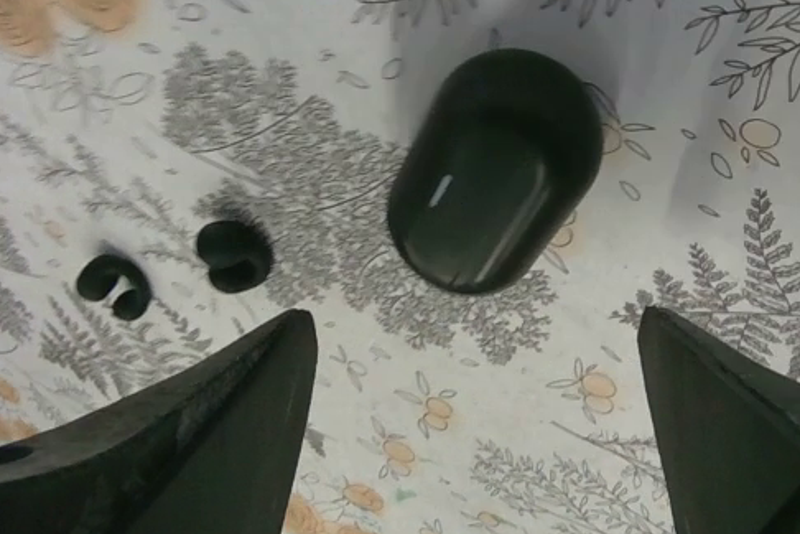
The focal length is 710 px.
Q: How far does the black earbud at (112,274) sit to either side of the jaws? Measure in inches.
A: 5.3 inches left
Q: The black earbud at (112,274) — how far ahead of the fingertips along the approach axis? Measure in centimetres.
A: 7.5 centimetres
